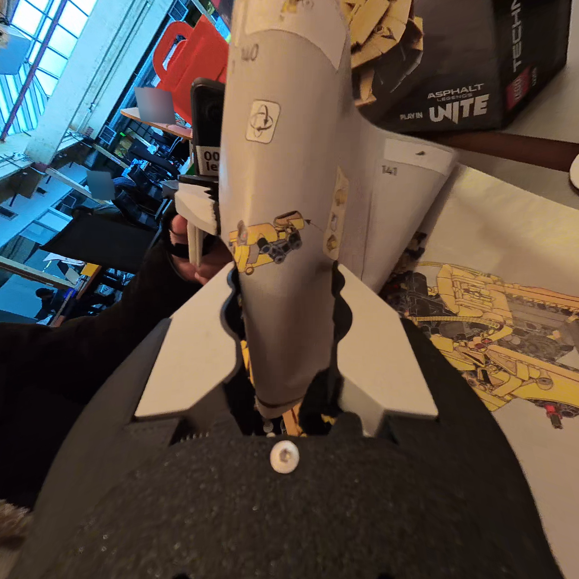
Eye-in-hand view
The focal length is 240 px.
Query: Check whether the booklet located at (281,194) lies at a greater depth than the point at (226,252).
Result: no
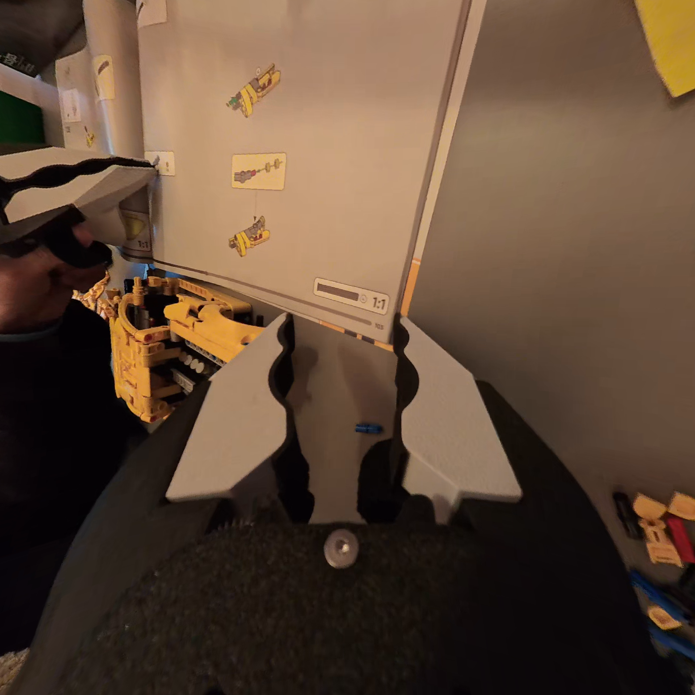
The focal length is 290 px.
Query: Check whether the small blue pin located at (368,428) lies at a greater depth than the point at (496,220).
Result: yes
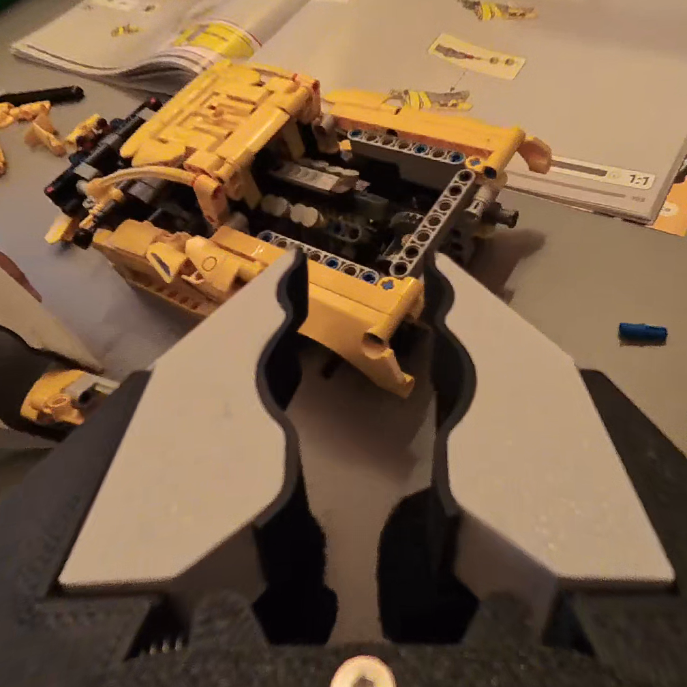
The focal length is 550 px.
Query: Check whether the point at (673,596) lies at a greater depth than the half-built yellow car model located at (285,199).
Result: no
